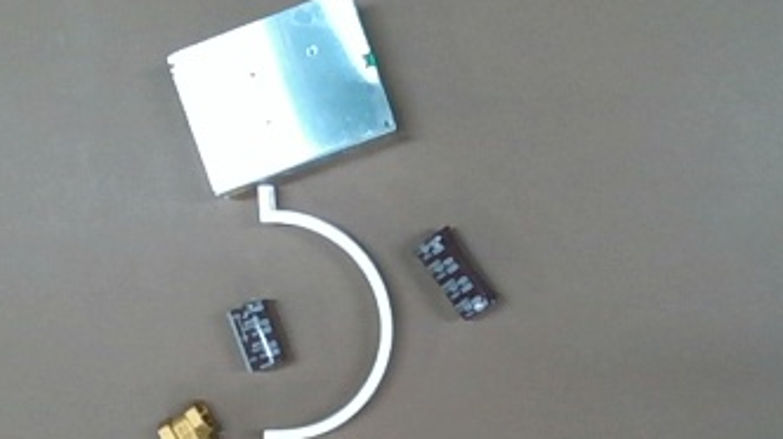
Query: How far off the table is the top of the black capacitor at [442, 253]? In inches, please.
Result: Approximately 1.0 inches
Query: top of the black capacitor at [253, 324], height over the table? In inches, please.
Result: Approximately 0.8 inches
